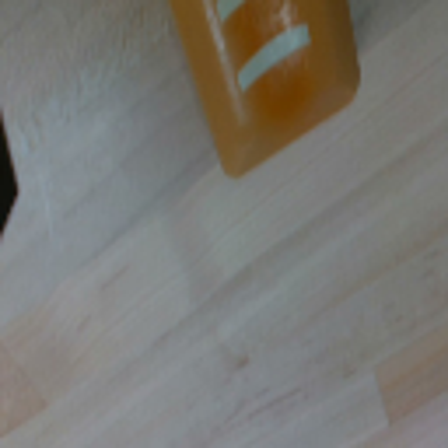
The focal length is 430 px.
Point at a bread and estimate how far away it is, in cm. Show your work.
Pixel: (267, 75)
Opposite edges: (198, 90), (351, 39)
Span in the image = √((351 - 198)² + (90 - 39)²) = 161 px
True span ≈ 4.6 cm
Distance from the camera = focal length · true span / span in the image = 430 · 4.6 / 161 = 12.3 cm
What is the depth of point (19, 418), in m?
0.194
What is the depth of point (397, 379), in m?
0.209
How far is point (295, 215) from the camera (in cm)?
16.8
